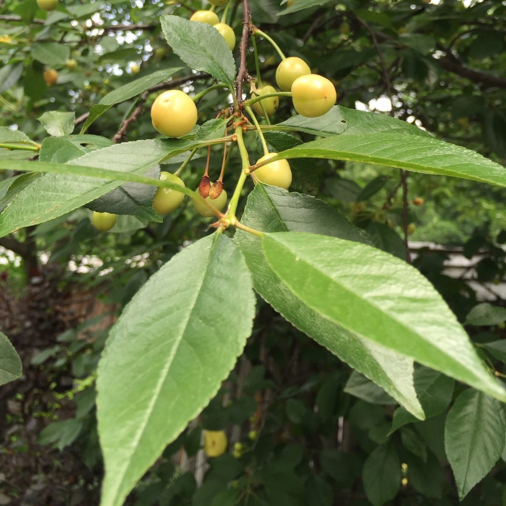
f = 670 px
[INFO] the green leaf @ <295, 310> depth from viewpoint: 217 millimeters
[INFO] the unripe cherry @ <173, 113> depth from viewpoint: 247 millimeters
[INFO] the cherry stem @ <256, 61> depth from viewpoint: 308 millimeters
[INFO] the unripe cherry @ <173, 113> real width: 17 millimeters
